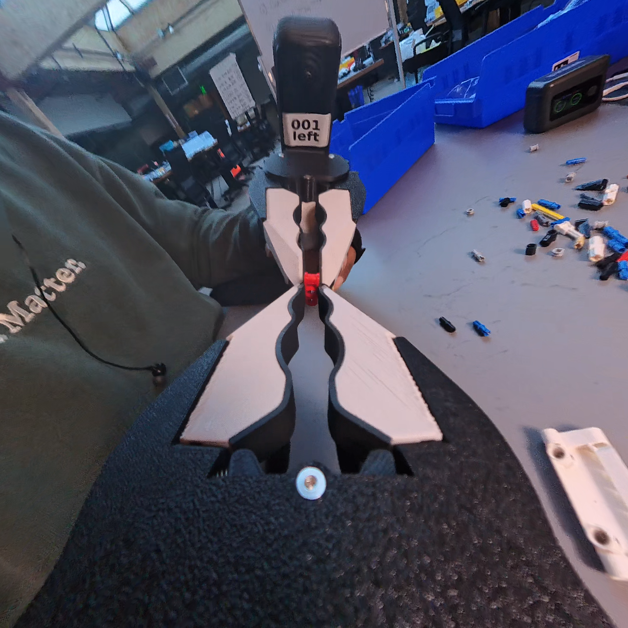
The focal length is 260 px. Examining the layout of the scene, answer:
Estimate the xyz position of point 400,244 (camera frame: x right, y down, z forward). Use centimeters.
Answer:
(10.8, -8.7, 33.0)

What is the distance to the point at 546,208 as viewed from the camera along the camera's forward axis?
260mm

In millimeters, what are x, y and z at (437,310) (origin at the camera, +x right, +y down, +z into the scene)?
(110, -3, 235)

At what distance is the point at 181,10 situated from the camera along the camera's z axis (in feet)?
15.161

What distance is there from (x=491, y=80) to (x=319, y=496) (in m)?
0.628

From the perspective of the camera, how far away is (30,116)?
12.412 feet

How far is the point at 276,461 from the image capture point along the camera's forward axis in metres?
0.196

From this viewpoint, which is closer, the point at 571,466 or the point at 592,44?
the point at 571,466

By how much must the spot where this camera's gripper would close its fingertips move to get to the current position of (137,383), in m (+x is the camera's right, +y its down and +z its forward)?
(-0.158, 0.077, 0.083)

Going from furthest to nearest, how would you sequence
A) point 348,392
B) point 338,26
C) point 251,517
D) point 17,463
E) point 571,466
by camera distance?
point 338,26 > point 17,463 > point 571,466 > point 348,392 > point 251,517

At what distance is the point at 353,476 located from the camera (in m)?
0.053

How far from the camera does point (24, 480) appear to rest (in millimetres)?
162

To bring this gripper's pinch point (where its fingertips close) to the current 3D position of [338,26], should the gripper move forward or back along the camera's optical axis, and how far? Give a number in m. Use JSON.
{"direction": "forward", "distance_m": 1.668}

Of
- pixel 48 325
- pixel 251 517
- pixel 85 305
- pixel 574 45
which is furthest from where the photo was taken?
pixel 574 45

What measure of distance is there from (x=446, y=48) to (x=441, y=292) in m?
2.635

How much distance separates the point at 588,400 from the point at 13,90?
645.2 cm

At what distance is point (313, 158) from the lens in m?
0.230

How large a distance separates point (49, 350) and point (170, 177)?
147.74 inches

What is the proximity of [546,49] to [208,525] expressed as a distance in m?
0.695

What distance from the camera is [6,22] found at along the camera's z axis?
329.7 centimetres

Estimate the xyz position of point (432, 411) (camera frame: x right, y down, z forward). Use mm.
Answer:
(32, 26, 70)

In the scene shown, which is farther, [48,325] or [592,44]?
[592,44]

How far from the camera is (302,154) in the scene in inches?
9.22

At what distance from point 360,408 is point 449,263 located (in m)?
0.249

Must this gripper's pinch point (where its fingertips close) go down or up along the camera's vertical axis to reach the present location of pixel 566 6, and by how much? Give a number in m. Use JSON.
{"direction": "up", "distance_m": 0.530}

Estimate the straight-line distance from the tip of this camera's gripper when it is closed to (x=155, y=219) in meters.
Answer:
0.337
